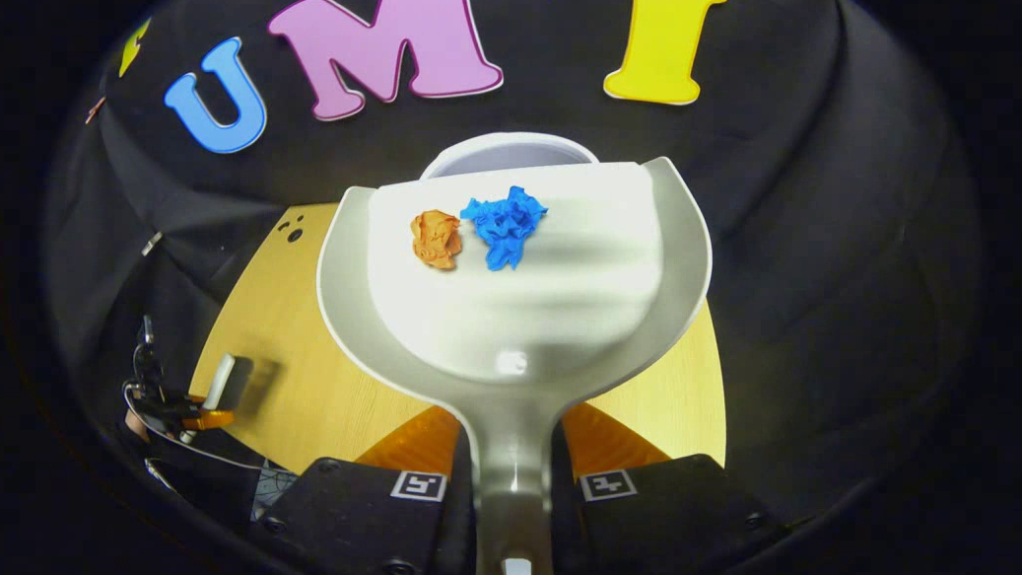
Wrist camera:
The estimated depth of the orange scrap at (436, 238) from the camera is 16.5cm.
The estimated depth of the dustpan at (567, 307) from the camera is 15.4cm.
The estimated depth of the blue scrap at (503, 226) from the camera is 16.8cm.
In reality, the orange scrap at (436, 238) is 2.7cm wide.
